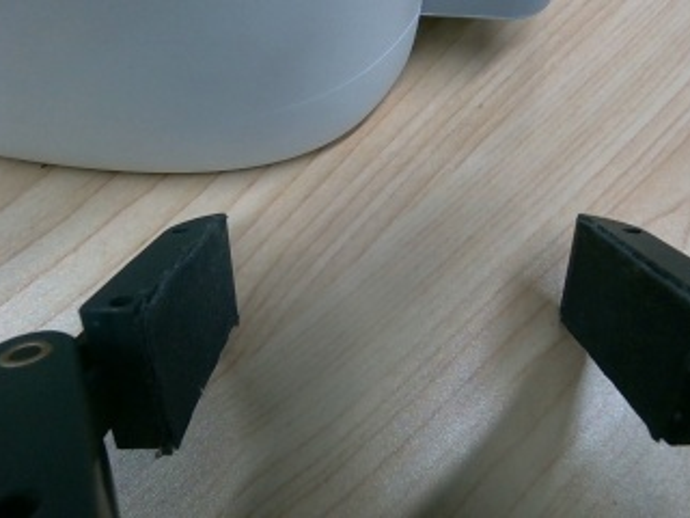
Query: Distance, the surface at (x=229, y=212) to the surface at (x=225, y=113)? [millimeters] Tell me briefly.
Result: The Euclidean distance from the surface at (x=229, y=212) to the surface at (x=225, y=113) measures 25 millimeters.
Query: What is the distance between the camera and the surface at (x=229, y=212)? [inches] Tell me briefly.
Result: The surface at (x=229, y=212) is at a depth of 4.4 inches.
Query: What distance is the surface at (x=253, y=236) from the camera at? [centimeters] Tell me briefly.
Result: Looking through the camera, the surface at (x=253, y=236) is about 11.0 centimeters away.
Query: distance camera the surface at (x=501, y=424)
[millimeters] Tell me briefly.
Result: From where the picture was taken, the surface at (x=501, y=424) is about 91 millimeters away.
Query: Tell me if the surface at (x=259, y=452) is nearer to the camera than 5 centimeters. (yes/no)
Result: no
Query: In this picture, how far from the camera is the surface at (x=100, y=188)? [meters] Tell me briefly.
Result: Looking through the camera, the surface at (x=100, y=188) is about 0.117 meters away.
